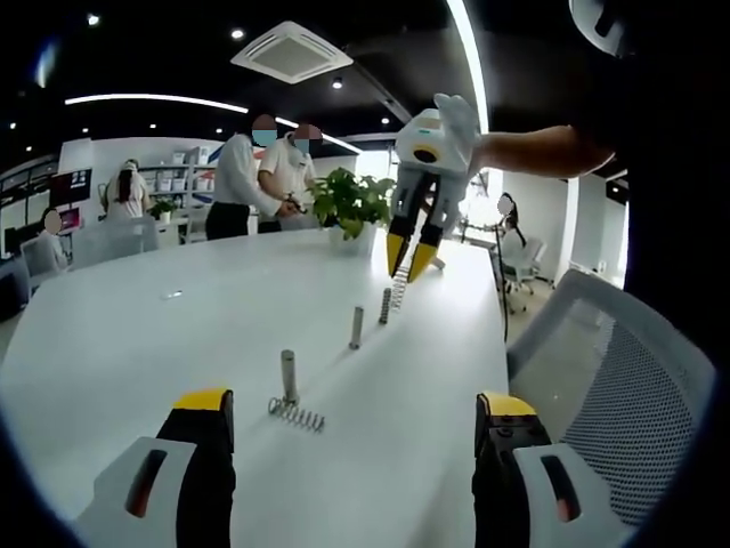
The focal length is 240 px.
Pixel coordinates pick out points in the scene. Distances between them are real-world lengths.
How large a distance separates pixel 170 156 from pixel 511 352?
5.62 meters

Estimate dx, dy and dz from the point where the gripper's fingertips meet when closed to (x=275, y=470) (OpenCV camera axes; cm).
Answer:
(-6.5, 8.0, 1.5)

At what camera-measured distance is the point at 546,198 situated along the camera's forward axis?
3648mm

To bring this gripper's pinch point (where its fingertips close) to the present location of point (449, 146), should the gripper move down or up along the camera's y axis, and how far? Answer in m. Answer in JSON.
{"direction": "up", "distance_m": 0.182}

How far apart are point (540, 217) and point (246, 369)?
5.50 metres

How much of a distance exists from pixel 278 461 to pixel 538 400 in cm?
28.5

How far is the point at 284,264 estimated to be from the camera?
68.8 cm

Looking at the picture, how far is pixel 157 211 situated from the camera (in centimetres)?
224.5

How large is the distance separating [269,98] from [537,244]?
16.265 ft

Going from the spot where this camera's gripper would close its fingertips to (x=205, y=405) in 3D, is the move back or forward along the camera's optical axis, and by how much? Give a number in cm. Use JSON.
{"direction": "back", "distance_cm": 4.0}

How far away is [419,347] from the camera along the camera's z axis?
0.33 metres

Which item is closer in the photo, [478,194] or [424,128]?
[424,128]

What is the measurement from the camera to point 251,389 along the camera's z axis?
8.31 inches

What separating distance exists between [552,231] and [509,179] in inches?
56.15

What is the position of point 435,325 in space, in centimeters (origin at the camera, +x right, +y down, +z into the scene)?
(13.2, 7.3, 39.7)

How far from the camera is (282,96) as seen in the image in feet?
10.26

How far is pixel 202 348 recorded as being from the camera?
0.26 meters

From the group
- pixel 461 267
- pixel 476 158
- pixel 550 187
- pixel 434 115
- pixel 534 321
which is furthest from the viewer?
pixel 550 187

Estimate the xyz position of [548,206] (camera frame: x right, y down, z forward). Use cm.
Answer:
(395.3, -162.2, 366.9)

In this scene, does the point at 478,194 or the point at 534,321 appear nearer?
the point at 534,321

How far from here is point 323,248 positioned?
99.9cm

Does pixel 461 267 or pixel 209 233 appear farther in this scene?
pixel 209 233

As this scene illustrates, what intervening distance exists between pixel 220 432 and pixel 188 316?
0.35m

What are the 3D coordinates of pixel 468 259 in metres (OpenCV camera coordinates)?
(0.550, -0.121, 1.116)

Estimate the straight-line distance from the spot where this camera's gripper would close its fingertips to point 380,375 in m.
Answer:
0.16

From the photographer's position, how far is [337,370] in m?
0.26

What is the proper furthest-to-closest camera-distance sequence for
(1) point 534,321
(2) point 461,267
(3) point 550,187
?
(3) point 550,187 > (2) point 461,267 > (1) point 534,321
